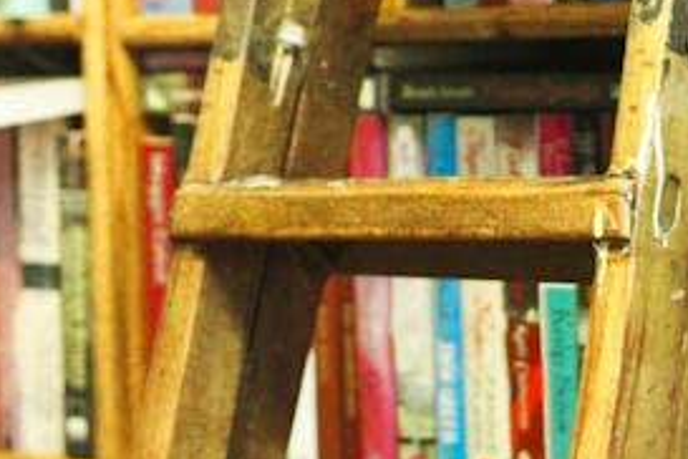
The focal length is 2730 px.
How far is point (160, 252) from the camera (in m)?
2.025
